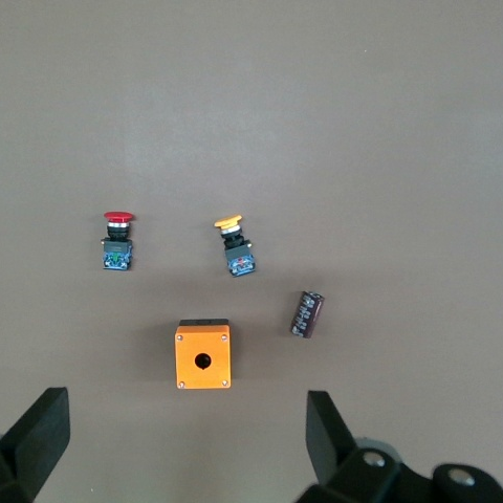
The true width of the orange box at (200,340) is 7.2cm.
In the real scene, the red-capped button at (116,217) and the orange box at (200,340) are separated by 19.8cm, point to point.
